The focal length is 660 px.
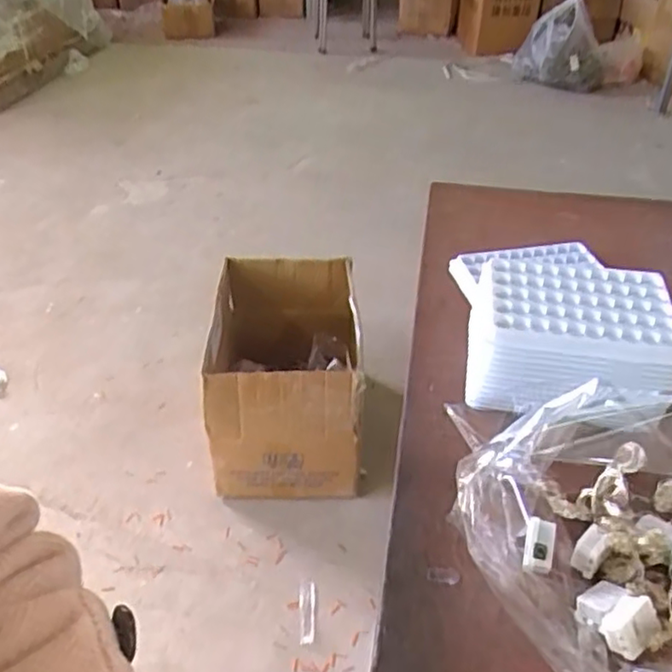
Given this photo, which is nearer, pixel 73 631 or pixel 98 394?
pixel 73 631

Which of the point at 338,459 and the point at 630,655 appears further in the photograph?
the point at 338,459

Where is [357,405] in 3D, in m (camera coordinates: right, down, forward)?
(0.038, 0.121, 1.152)

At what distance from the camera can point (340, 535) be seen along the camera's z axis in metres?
1.22

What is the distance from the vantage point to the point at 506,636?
348 millimetres

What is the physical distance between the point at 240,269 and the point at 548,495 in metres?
1.07

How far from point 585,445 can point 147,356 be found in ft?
4.69

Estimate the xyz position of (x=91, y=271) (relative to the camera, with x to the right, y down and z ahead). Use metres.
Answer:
(-0.726, -0.191, 1.970)

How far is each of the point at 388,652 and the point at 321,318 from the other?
108.2cm

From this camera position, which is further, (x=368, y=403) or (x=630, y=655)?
(x=368, y=403)

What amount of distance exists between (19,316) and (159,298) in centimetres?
35.8

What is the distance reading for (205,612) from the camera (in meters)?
1.11

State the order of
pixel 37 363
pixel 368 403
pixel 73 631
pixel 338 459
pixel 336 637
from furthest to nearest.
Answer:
pixel 37 363, pixel 368 403, pixel 338 459, pixel 336 637, pixel 73 631

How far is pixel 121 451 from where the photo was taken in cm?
137.9

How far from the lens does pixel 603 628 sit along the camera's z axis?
12.92 inches

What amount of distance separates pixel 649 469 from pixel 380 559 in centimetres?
81.4

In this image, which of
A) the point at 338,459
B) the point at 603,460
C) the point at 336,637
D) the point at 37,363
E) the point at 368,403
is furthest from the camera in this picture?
the point at 37,363

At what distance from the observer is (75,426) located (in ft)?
4.70

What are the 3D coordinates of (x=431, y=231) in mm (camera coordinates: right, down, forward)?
(99, -108, 689)

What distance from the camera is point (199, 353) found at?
1.61 meters

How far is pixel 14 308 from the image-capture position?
5.790 feet

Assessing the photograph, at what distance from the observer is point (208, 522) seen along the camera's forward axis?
124.2cm

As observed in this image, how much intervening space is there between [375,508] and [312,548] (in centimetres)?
14.4
